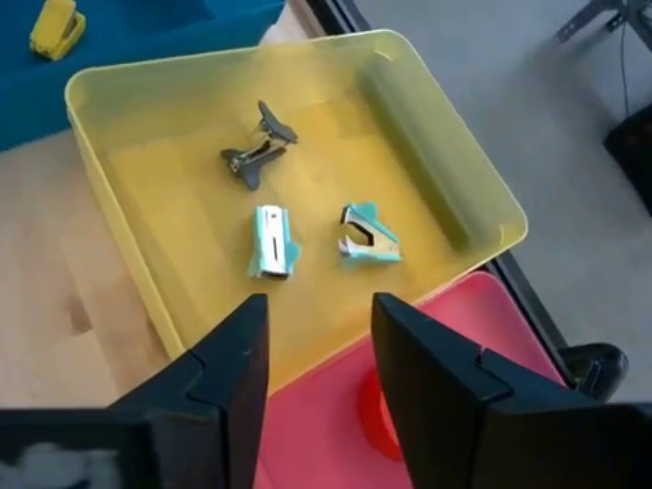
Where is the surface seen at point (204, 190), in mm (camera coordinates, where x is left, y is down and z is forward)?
(83, -36, 294)

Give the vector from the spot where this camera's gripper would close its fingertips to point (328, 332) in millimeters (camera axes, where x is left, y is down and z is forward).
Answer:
(0, 40, 185)

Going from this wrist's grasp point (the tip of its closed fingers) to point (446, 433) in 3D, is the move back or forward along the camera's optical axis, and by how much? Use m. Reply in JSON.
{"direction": "back", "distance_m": 0.039}

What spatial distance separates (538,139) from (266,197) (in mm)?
2333

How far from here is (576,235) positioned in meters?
2.173

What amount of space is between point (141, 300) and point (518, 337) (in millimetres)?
283

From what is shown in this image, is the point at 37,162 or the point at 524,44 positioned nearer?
the point at 37,162

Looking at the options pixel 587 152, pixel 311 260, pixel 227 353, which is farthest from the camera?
pixel 587 152

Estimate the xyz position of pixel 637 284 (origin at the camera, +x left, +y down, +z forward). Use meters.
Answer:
(-1.500, 0.194, 2.255)

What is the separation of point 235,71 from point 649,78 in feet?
12.086

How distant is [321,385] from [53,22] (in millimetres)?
288

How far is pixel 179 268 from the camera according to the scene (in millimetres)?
266

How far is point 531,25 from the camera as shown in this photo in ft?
8.900

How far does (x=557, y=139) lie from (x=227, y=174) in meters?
2.491

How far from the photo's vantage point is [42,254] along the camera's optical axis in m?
0.235

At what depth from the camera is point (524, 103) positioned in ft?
7.773

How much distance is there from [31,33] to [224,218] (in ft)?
0.560

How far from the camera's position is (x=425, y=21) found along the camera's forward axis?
2.231 m

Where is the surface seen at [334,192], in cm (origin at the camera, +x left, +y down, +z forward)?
(-0.6, -4.0, 34.4)

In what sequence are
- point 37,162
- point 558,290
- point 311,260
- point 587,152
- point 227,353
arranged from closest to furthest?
point 227,353 → point 37,162 → point 311,260 → point 558,290 → point 587,152

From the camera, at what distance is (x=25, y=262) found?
22.9 cm

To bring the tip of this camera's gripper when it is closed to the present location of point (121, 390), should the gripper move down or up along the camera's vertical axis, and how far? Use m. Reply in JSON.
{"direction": "down", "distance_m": 0.060}

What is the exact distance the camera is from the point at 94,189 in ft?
0.810

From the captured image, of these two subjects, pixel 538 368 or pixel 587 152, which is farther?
pixel 587 152

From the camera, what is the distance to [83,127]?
0.238m

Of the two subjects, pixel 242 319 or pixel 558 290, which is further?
pixel 558 290

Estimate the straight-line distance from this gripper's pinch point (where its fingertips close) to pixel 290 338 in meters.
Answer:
0.178
